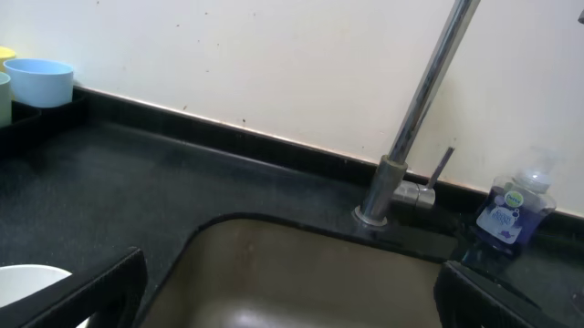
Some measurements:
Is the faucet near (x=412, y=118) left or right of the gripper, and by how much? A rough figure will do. right: 143 mm
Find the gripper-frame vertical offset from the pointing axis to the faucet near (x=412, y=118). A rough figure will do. down: 46 mm
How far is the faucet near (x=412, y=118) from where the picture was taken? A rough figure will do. 362 mm
